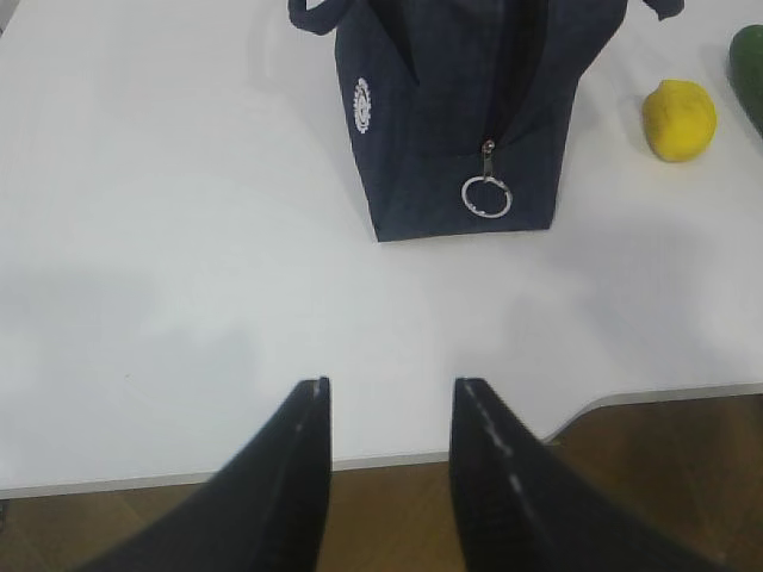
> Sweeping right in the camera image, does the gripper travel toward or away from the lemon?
toward
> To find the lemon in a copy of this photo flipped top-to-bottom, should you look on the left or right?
right
